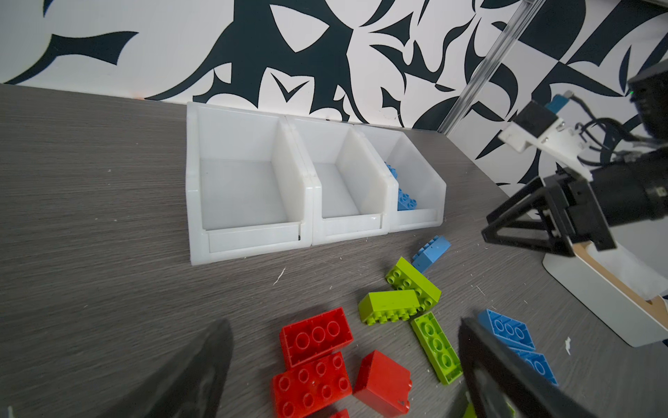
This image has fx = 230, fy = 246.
If you measured straight from pixel <355, 320> to pixel <590, 368> with a ruler, what would you get in millimetres?
379
Depth reading at pixel <550, 351> in millimetres?
340
What's the straight distance from pixel <550, 351> over to pixel <546, 345> in millimetres?
7
I need to know which is nearer the camera, pixel <411, 215> or pixel <452, 119>.
pixel <411, 215>
Now find how far pixel <94, 99> is from pixel <411, 215>. Answer in millimetres.
495
How far does pixel <355, 320> lie from the point of view of this shot in millimetres?
265
